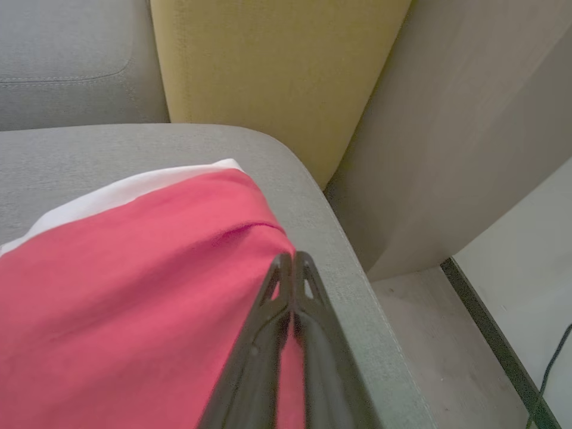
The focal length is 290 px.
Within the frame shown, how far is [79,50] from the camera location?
1.387 ft

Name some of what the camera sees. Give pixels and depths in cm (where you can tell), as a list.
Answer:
- yellow backrest (276, 71): 37.6 cm
- pale wall (472, 148)
- garment (115, 286)

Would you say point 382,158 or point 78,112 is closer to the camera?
point 78,112

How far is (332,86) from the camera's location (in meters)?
0.41

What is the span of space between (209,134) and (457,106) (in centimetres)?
30.1

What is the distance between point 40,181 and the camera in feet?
0.76

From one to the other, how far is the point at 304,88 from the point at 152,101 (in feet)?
0.76

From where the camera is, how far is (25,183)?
0.748 ft

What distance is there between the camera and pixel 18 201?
214mm

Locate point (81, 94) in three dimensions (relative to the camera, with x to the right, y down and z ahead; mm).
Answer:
(-273, -160, 398)

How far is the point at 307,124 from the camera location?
1.478ft

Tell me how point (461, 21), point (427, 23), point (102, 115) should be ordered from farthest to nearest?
point (102, 115), point (427, 23), point (461, 21)

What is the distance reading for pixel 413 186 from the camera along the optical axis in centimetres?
46.0

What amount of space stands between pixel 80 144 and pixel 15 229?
11.0cm

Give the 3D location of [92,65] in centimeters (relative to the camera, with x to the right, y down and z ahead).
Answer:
(-26.7, -20.6, 41.4)

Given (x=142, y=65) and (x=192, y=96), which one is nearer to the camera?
(x=192, y=96)

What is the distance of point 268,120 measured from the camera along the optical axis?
1.394ft

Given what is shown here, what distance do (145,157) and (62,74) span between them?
23.4cm
